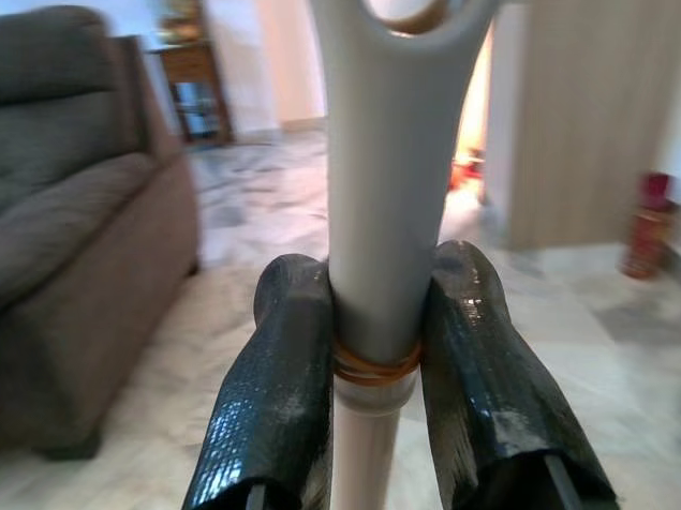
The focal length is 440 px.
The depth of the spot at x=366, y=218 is 0.071 m.
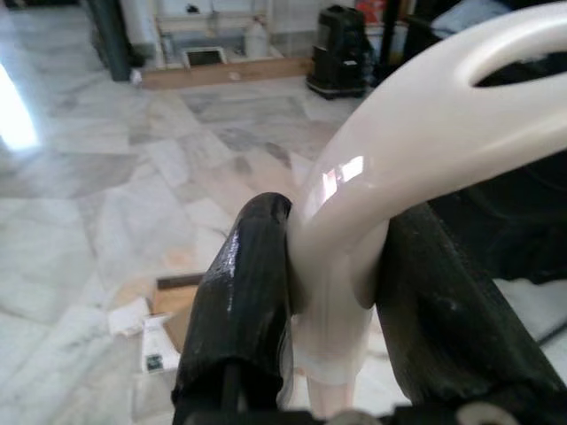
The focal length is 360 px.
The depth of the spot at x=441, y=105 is 0.082 m.
